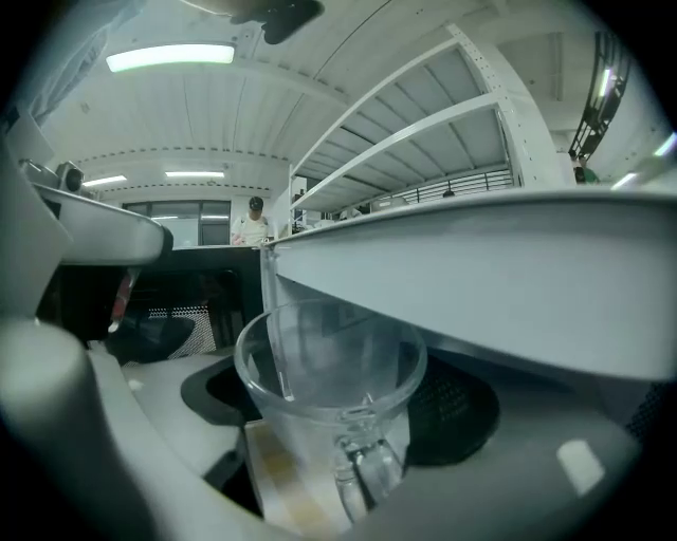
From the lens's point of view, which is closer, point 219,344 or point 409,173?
point 219,344

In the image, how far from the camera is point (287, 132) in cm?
202.2

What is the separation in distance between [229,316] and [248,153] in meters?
3.559

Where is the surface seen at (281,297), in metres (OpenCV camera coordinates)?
(-0.057, 0.030, 0.157)

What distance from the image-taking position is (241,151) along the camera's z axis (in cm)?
231.2

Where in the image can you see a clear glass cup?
(330, 370)

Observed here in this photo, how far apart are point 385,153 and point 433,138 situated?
252mm

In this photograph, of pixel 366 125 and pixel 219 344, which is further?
pixel 366 125

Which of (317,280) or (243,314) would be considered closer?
(317,280)

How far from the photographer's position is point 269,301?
157 mm

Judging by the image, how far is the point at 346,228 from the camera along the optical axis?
57 millimetres

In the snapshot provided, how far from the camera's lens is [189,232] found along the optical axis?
11.181 feet

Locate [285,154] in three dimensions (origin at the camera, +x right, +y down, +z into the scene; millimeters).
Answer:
(-1012, -2198, 2645)

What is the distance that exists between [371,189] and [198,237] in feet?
15.496

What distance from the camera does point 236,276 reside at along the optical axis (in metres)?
0.142

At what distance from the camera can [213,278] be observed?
13.4cm

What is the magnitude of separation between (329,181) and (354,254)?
116.0 centimetres

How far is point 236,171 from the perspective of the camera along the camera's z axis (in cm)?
296.4
